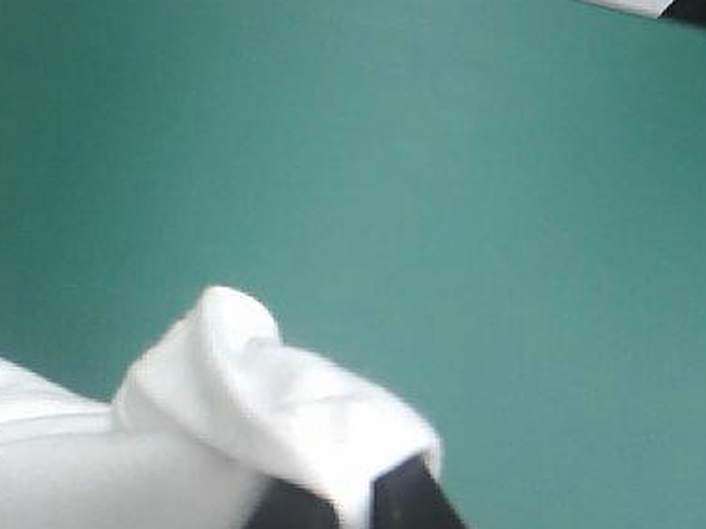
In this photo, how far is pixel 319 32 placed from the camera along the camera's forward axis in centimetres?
41.9

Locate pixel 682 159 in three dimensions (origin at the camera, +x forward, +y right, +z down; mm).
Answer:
(408, 145, -46)

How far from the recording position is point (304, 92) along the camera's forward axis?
408mm

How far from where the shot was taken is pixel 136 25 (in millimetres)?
413

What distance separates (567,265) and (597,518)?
10.3cm

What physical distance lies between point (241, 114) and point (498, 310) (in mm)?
140

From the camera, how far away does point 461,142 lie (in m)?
0.405

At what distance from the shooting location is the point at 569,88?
0.418m

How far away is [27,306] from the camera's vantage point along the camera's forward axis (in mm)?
364

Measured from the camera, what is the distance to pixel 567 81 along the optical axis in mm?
419

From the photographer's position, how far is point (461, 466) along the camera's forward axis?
353 mm

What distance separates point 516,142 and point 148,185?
161mm

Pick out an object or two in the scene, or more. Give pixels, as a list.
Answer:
- T-shirt (261,384)

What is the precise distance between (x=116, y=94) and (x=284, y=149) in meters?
0.077

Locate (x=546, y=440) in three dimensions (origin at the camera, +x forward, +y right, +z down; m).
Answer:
(0.360, 0.075, 0.068)
